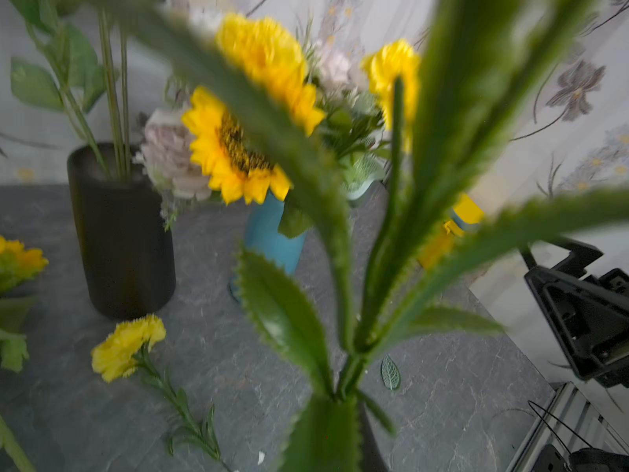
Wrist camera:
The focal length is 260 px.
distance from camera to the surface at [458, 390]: 18.5 inches.
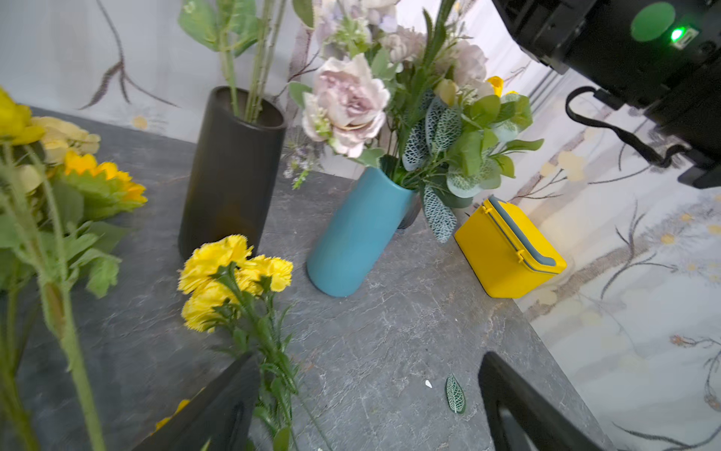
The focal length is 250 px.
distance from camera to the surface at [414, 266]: 22.2 inches.
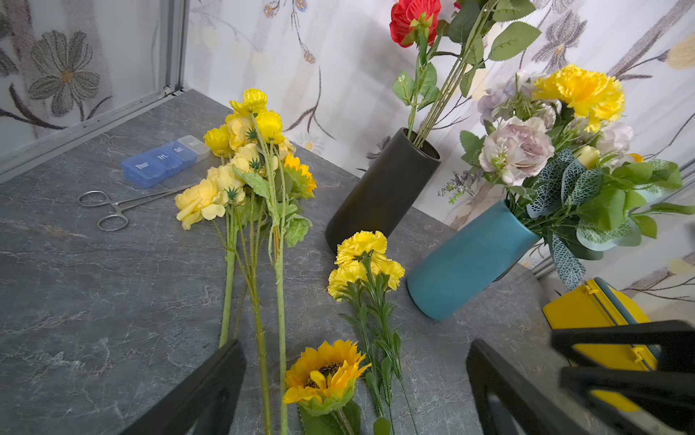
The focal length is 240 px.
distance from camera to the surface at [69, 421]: 6.8 inches.
